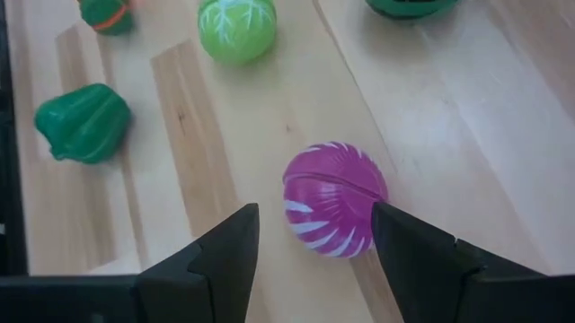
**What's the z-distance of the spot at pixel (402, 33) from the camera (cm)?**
17.4 cm

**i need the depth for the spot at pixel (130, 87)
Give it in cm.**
22.4 cm

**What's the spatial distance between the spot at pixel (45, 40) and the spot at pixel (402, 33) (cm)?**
30.3 cm

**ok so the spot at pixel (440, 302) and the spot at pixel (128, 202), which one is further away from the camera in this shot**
the spot at pixel (128, 202)

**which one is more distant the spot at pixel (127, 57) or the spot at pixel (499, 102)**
the spot at pixel (127, 57)

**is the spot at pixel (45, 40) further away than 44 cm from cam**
no

